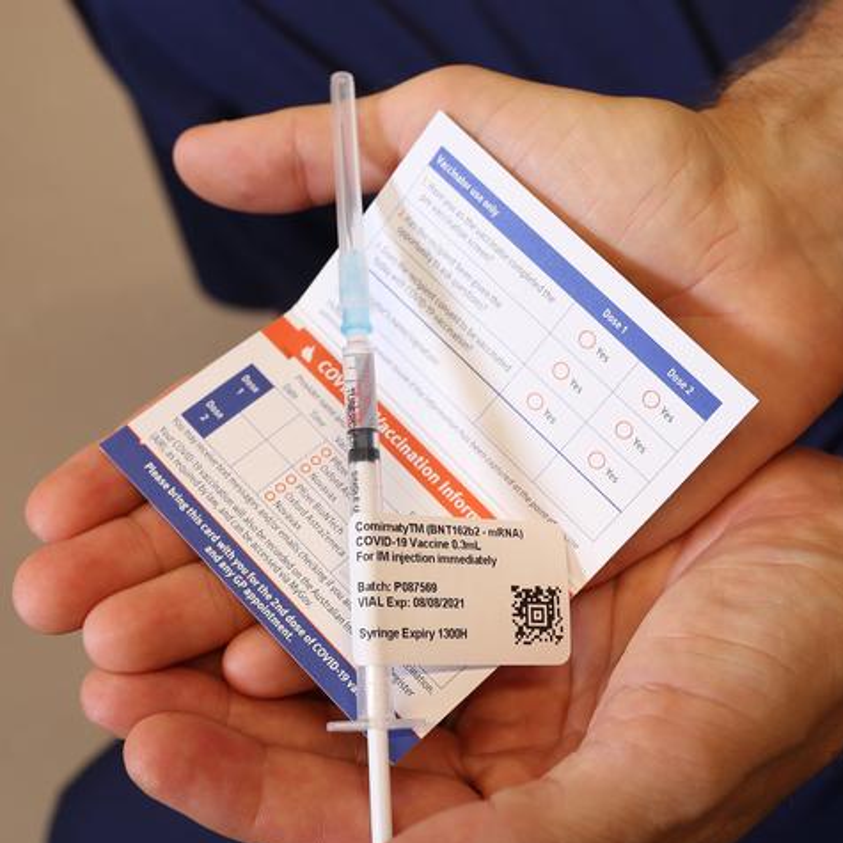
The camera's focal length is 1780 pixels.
Estimate how far the syringe at (361,441) lies from the blue and white form at (453,401) in the physical scene. Answer in millimetres. Just the number. -> 25
What distance separates the syringe at (361,441) from the camera (millimetres)? Just the number. -> 361
The blue and white form at (453,401) closer than 300 mm to the lens? -> No.
Does the spot at pixel (330,641) sit beyond the 200 mm mark from the camera? -> Yes.
Please identify which of the spot at pixel (375,20) and the spot at pixel (199,691) is nearest the camera. -> spot at pixel (199,691)
The spot at pixel (322,517) is how far from the camera (millimetres)? Just the number. -> 367
Now find how far the spot at pixel (322,517) is from the spot at pixel (199,691). Answer in millimetres. Just the number. -> 43
